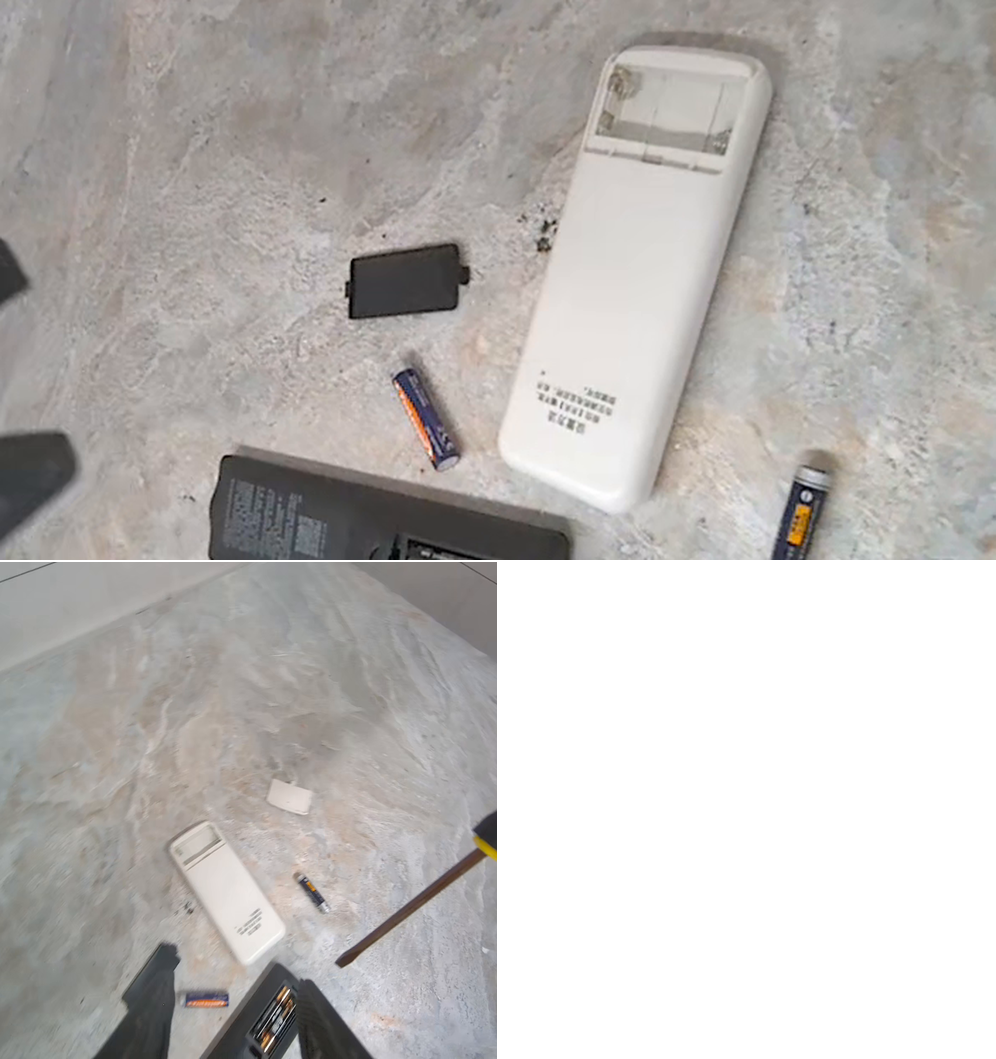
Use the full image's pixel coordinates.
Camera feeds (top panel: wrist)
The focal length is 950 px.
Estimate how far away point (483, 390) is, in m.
0.34
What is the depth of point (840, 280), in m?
0.27
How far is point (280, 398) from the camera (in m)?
0.41
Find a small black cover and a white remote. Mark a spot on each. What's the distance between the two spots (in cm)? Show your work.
Small black cover: pixel (408, 281), depth ≈ 37.0 cm
White remote: pixel (627, 317), depth ≈ 29.1 cm
Offset in the image plane ≈ 6.8 cm
Depth offset = 37.0 − 29.1 = 7.9 cm
Total distance = √(offset in the image plane² + depth offset²) = √(6.8² + 7.9²) = 10.4 cm
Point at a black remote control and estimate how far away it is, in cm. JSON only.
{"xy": [294, 529], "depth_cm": 38.4}
